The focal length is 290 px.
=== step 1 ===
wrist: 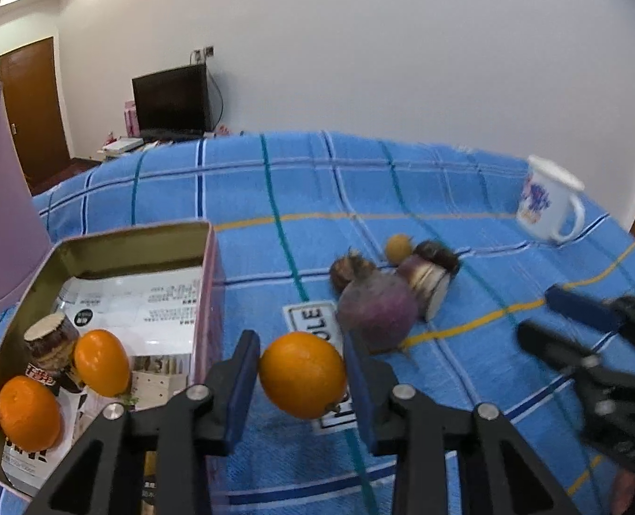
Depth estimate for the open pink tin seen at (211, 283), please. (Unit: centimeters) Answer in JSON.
{"value_cm": 16.0}
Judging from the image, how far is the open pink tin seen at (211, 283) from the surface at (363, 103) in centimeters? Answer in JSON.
{"value_cm": 128.5}
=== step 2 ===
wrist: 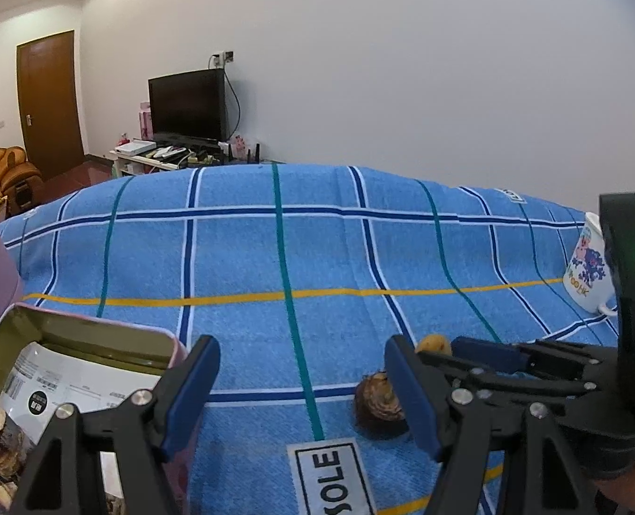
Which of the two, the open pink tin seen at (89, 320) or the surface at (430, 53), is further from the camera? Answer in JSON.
{"value": "surface at (430, 53)"}
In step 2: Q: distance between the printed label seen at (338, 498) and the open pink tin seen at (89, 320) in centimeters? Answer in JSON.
{"value_cm": 15.9}
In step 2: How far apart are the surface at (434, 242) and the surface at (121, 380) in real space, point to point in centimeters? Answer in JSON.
{"value_cm": 28.1}
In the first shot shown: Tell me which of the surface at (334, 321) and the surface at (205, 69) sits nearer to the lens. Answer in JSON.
{"value": "surface at (334, 321)"}
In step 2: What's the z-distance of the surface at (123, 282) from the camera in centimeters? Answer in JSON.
{"value_cm": 19.4}
